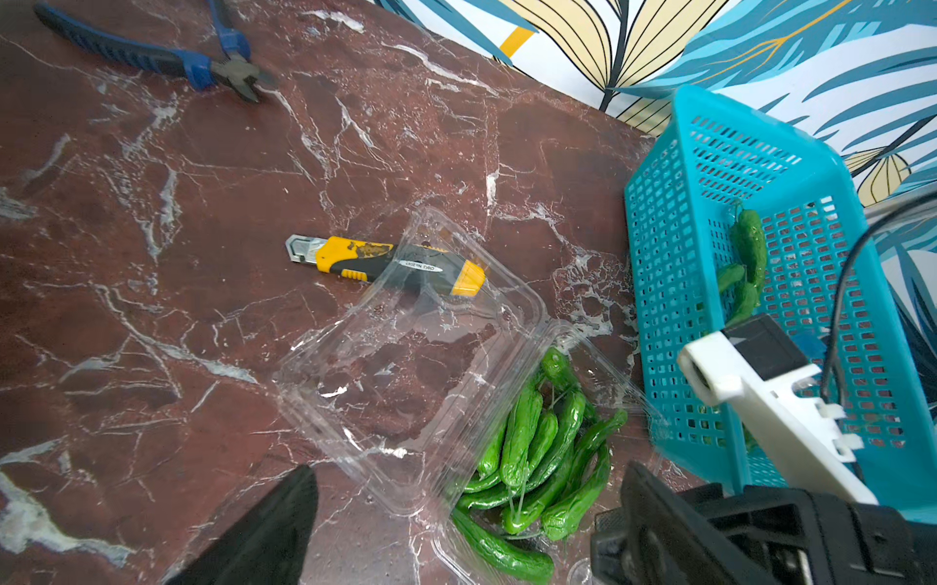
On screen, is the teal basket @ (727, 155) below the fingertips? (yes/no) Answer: No.
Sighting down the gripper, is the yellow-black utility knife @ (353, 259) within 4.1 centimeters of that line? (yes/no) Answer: No.
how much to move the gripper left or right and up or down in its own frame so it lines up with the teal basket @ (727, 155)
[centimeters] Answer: Go 29.2 centimeters to the right and 5.0 centimeters up.
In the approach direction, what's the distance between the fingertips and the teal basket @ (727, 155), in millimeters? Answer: 331 millimeters.
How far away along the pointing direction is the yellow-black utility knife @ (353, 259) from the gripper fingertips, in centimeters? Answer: Around 17.6 centimeters forward.
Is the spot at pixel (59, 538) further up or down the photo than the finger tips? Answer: In the photo, the spot at pixel (59, 538) appears further down.
